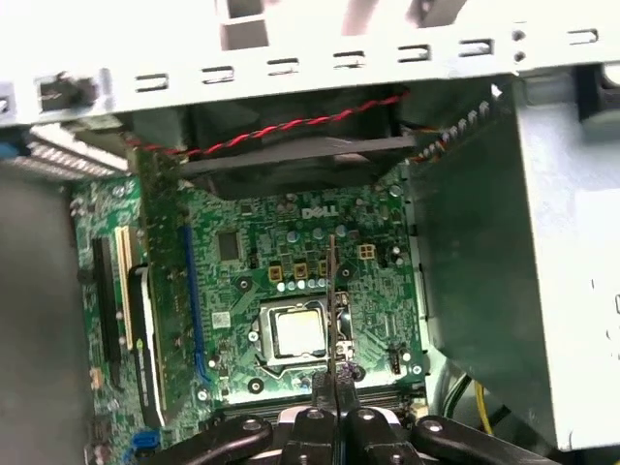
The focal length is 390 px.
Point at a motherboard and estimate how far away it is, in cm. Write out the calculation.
Location: (227, 278)
Opposite edges: (85, 312), (415, 289)
Span in the image = √((415 − 85)² + (312 − 289)²) = 331 px
True span ≈ 24.3 cm
Depth = focal length × true span / span in the image = 390 × 24.3 / 331 = 28.6 cm
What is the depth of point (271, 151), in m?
0.14
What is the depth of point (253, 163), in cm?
14.0
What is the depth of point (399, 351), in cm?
28.3
